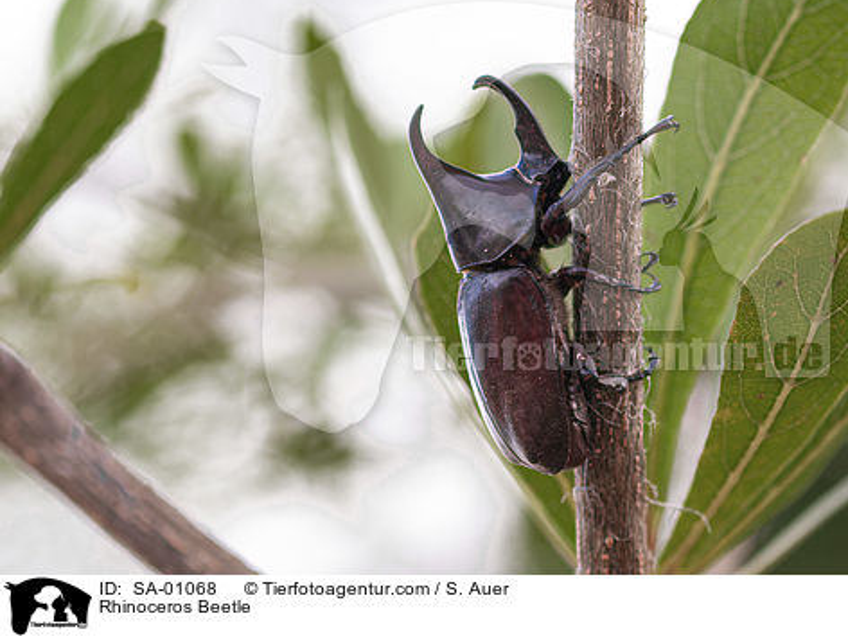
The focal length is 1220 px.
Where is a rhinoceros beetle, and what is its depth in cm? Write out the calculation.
Position in the image: (523, 288)
Endpoints: (498, 79), (545, 471)
Apparent size = sqrt((545 - 498)**2 + (471 - 79)**2) = 395 px
Actual size ~ 5.5 cm
Distance from the camera = focal length * actual size / apparent size = 1220 * 5.5 / 395 = 17.0 cm
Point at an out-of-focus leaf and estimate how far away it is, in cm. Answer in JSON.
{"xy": [748, 132], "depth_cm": 16.3}
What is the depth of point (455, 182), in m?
0.173
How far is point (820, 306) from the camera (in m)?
0.149
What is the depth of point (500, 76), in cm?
17.0
